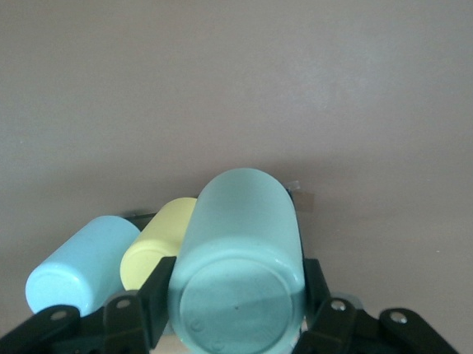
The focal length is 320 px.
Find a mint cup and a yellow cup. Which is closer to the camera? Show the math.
Mint cup: pixel (237, 264), depth ~ 12.0 cm
Yellow cup: pixel (158, 243), depth ~ 24.4 cm
Depths: 12.0 < 24.4
Closer to the camera: mint cup
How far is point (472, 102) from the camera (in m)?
0.358
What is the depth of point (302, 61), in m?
0.370
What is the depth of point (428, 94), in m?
0.362
